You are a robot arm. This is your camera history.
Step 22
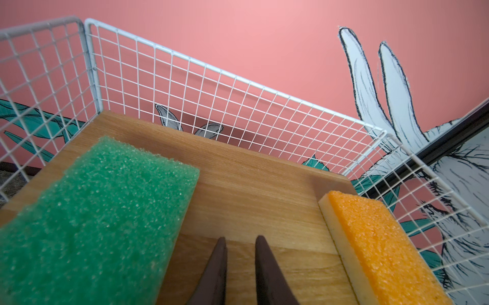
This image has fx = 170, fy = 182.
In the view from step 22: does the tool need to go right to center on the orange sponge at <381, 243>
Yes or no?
yes

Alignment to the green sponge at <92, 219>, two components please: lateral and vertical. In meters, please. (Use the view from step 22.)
0.068m left / 0.023m up

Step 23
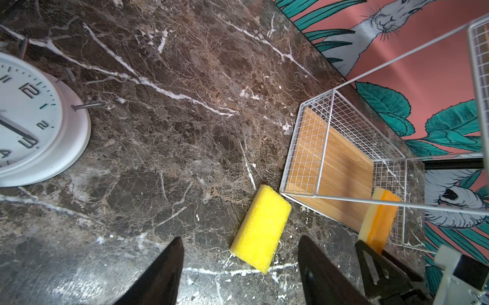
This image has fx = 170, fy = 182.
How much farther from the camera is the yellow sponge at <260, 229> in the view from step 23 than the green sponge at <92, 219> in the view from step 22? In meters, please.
0.204m

